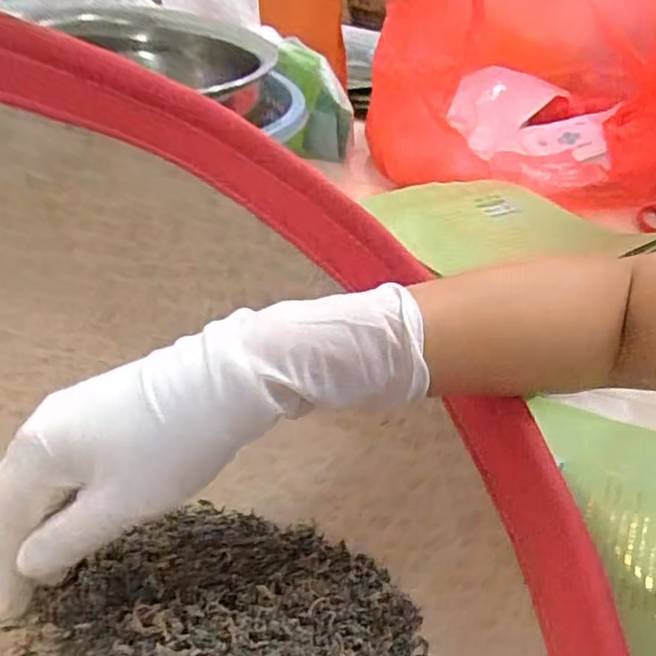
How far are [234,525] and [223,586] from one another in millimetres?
55

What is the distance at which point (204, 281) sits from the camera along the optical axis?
0.455m

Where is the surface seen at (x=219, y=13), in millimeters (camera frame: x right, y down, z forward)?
(-106, -349, 873)

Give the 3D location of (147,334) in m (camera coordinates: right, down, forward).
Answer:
(-0.113, 0.013, 0.457)

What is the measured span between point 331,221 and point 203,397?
19.3cm

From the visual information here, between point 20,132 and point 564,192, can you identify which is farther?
point 564,192

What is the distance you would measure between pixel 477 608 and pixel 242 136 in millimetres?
314

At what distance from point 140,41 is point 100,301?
396 mm

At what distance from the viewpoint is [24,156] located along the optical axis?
0.482 m

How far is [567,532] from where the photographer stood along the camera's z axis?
27.2 cm

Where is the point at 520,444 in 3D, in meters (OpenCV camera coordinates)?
(0.105, 0.063, 0.310)

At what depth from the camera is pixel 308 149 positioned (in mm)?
859

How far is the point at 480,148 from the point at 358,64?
0.332 m

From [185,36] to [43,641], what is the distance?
2.022ft

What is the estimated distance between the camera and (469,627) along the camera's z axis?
28.7 cm

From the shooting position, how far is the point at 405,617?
0.976 ft

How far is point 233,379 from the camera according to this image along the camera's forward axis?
0.246 metres

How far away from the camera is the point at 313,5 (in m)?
0.965

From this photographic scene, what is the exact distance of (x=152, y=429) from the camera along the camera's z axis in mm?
244
